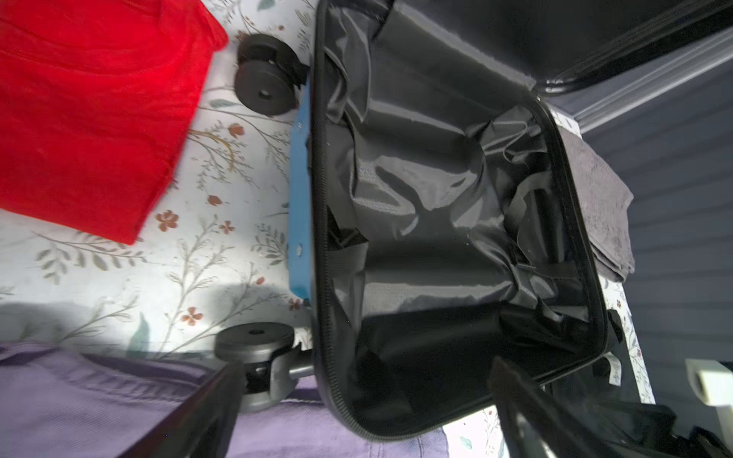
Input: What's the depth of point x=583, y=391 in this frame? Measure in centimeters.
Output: 38 cm
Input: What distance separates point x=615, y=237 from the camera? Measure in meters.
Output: 0.51 m
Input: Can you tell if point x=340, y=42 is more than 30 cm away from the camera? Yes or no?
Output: no
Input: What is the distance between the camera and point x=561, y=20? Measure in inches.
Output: 11 in
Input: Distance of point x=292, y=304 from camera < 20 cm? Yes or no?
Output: no
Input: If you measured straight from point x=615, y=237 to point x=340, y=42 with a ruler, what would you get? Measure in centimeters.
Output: 62 cm
